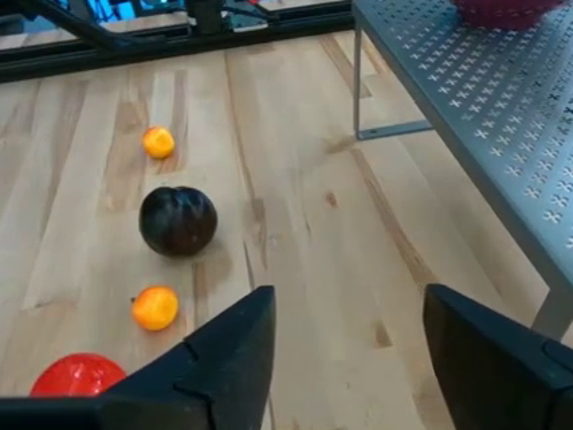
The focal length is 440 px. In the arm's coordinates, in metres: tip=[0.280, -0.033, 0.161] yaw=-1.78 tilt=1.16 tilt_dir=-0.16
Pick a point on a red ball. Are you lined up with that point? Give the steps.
Red ball: pixel (83, 372)
Spot straight below the gripper: below the image
Gap right in the image ≈ -0.159 m
Gap up in the image ≈ 0.057 m
Image right, in the arm's axes = (cos(yaw), sin(yaw)) = (cos(-1.78), sin(-1.78)) = (-0.208, -0.978)
Image up, in the arm's axes = (-sin(yaw), cos(yaw)) = (0.978, -0.208)
Move = gap right * image right + gap up * image up = -0.159 * (-0.208, -0.978) + 0.057 * (0.978, -0.208) = (0.089, 0.144) m
Goal = tip + move = (0.280, -0.033) + (0.089, 0.144) = (0.369, 0.111) m
Length of the move = sqrt(0.089^2 + 0.144^2) = 0.169 m
Lined up (within 0.02 m)? 0.169 >= 0.02, so no
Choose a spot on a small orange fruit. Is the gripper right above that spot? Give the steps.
Small orange fruit: pixel (154, 304)
Spot straight below the gripper: below the image
Gap right in the image ≈ -0.140 m
Gap up in the image ≈ 0.117 m
Image right, in the arm's axes = (cos(yaw), sin(yaw)) = (cos(-1.78), sin(-1.78)) = (-0.208, -0.978)
Image up, in the arm's axes = (-sin(yaw), cos(yaw)) = (0.978, -0.208)
Move = gap right * image right + gap up * image up = -0.140 * (-0.208, -0.978) + 0.117 * (0.978, -0.208) = (0.144, 0.113) m
Goal = tip + move = (0.280, -0.033) + (0.144, 0.113) = (0.424, 0.080) m
Length of the move = sqrt(0.144^2 + 0.113^2) = 0.183 m
Lined up (within 0.02 m)? 0.183 >= 0.02, so no
